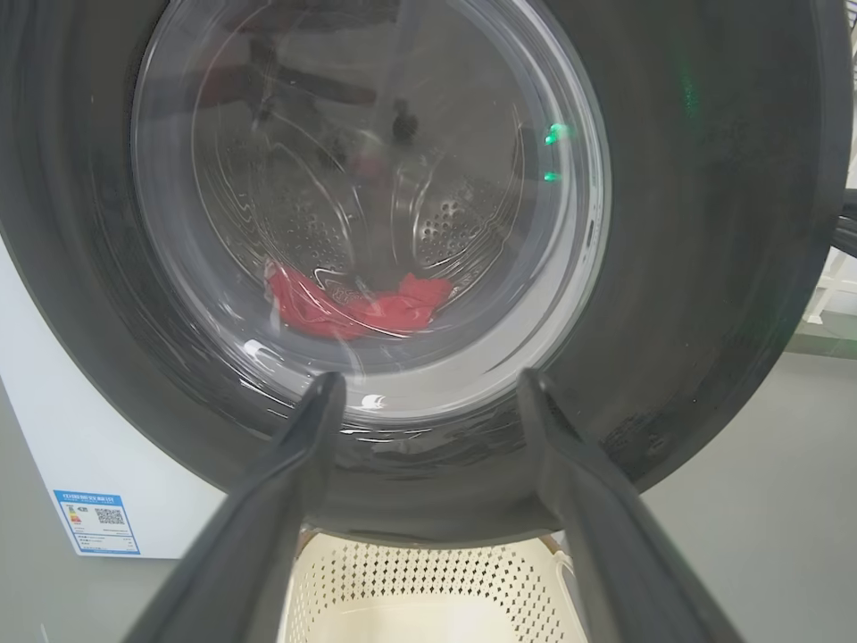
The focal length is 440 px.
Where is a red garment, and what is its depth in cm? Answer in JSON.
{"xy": [396, 313], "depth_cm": 42.8}
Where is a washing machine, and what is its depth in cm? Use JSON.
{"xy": [424, 195], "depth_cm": 37.5}
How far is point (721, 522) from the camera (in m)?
0.745
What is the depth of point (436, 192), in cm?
37.2
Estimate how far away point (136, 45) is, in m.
0.254
